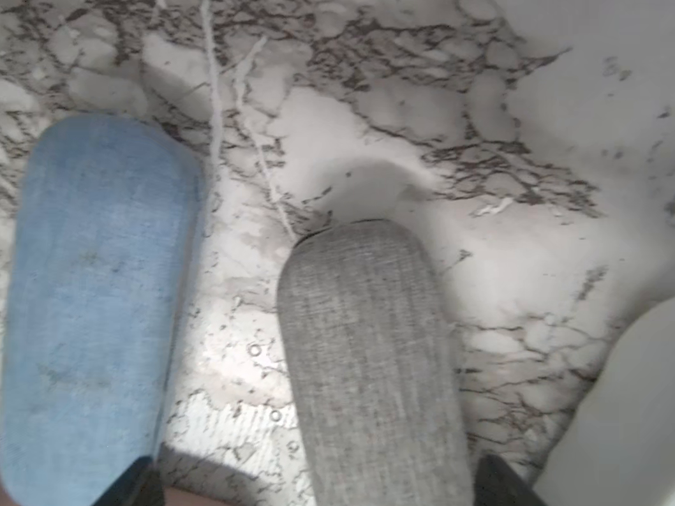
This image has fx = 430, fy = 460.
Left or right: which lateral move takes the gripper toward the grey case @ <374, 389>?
Right.
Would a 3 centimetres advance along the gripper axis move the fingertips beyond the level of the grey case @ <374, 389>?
No.
